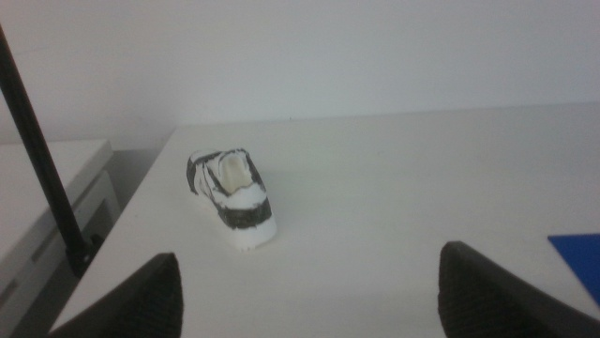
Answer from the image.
How far off is the shoe at <223, 176> from the hand's fingertips? I need it in inches. Roughly is fine. -> 11in
